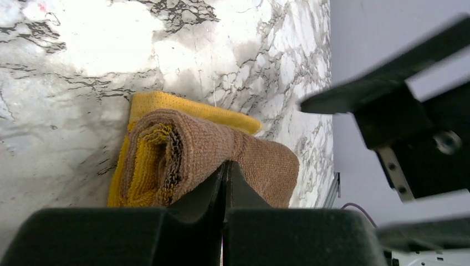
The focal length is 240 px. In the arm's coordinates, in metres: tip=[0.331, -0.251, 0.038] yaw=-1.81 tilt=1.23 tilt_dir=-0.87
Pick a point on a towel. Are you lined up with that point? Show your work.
Towel: pixel (180, 145)
Going straight down, the gripper lands at: (188, 163)
Gap right in the picture ~ -0.048 m
Gap up in the picture ~ 0.015 m
Picture right, in the arm's axes = (cos(yaw), sin(yaw)) = (cos(-1.81), sin(-1.81)) = (-0.237, -0.972)
Picture up, in the arm's axes = (-sin(yaw), cos(yaw)) = (0.972, -0.237)
Move = gap right * picture right + gap up * picture up = -0.048 * (-0.237, -0.972) + 0.015 * (0.972, -0.237) = (0.026, 0.043) m
New position = tip + move = (0.331, -0.251) + (0.026, 0.043) = (0.357, -0.208) m
Distance to move = sqrt(0.026**2 + 0.043**2) = 0.050 m
Lined up (within 0.02 m)? 0.050 >= 0.02, so no
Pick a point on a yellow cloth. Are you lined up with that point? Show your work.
Yellow cloth: pixel (149, 102)
Going straight down, the gripper lands at: (188, 163)
Gap right in the picture ~ -0.043 m
Gap up in the picture ~ 0.036 m
Picture right, in the arm's axes = (cos(yaw), sin(yaw)) = (cos(-1.81), sin(-1.81)) = (-0.237, -0.972)
Picture up, in the arm's axes = (-sin(yaw), cos(yaw)) = (0.972, -0.237)
Move = gap right * picture right + gap up * picture up = -0.043 * (-0.237, -0.972) + 0.036 * (0.972, -0.237) = (0.045, 0.033) m
New position = tip + move = (0.331, -0.251) + (0.045, 0.033) = (0.376, -0.218) m
Distance to move = sqrt(0.045**2 + 0.033**2) = 0.056 m
Lined up (within 0.02 m)? 0.056 >= 0.02, so no
